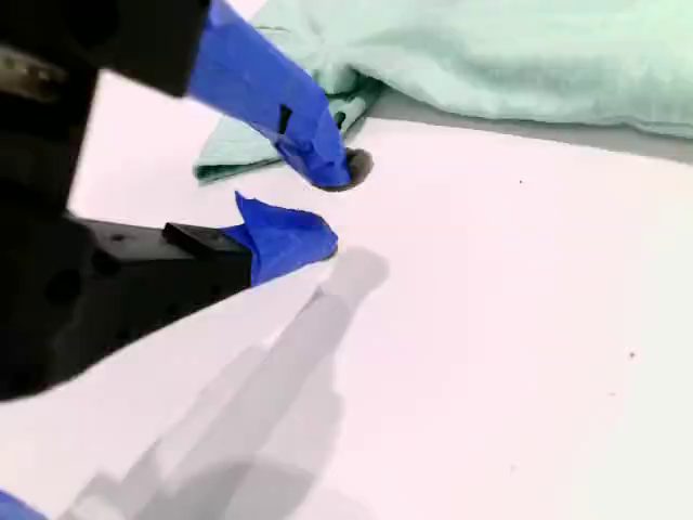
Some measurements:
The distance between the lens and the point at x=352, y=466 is 12 cm.
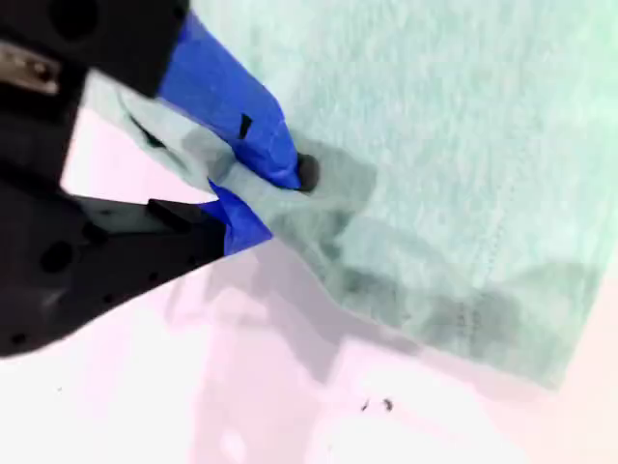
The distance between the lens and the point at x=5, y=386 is 21 cm.
